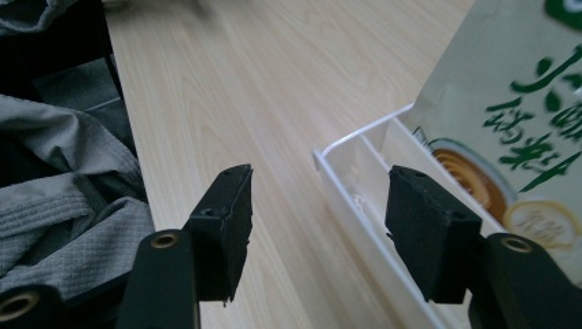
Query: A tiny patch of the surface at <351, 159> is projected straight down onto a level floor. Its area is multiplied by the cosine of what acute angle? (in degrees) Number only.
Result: 86
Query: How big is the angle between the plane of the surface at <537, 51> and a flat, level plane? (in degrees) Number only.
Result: 68
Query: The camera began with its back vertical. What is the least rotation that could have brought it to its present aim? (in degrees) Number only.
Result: 57
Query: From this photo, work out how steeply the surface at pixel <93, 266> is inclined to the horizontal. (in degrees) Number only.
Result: 55
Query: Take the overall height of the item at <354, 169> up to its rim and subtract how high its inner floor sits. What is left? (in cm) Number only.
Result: 5
